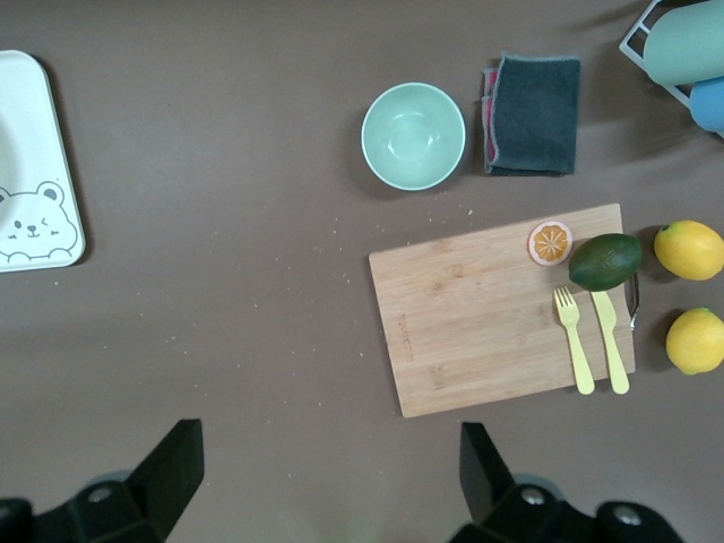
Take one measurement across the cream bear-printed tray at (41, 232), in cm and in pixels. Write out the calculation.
Real size: about 25.3 cm
Edge pixels: (42, 68), (42, 267)
Size in the image = 267 - 68 = 199 px
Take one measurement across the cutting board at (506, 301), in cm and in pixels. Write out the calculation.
Real size: about 23.6 cm
Edge pixels: (493, 229), (525, 394)
Size in the image = sqrt((525 - 493)^2 + (394 - 229)^2) = 168 px
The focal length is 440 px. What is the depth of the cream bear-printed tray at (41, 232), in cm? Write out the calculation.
Depth = focal length * real size / size in the image = 440 * 25.3 / 199 = 55.9 cm
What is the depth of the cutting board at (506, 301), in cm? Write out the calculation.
Depth = focal length * real size / size in the image = 440 * 23.6 / 168 = 61.8 cm
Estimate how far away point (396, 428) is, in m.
0.632
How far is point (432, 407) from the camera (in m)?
0.611
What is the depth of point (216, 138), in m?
0.557
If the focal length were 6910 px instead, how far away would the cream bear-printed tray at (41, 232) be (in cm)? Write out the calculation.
Depth = focal length * real size / size in the image = 6910 * 25.3 / 199 = 878.5 cm
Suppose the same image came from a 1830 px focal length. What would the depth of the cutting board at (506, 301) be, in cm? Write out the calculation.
Depth = focal length * real size / size in the image = 1830 * 23.6 / 168 = 257.1 cm
